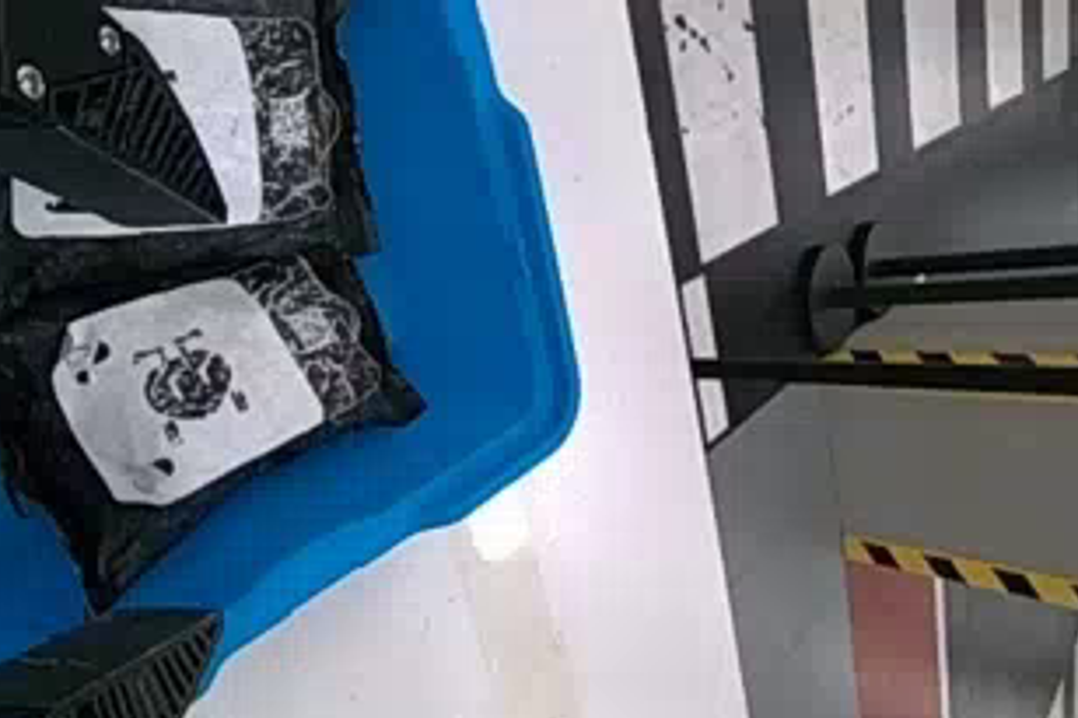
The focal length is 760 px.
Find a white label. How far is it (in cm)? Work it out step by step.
Position in the image: (183, 390)
Edges: (79, 436), (274, 333)
Size in the image = √((274 − 79)² + (436 − 333)²) = 221 px
Actual size ≈ 6.2 cm
Depth = focal length × actual size ÷ size in the image = 760 × 6.2 ÷ 221 = 21.3 cm
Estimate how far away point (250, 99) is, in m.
0.209
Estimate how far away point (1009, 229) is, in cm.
363.1
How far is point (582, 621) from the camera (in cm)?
41.7
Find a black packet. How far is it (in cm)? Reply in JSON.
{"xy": [19, 369], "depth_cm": 19.3}
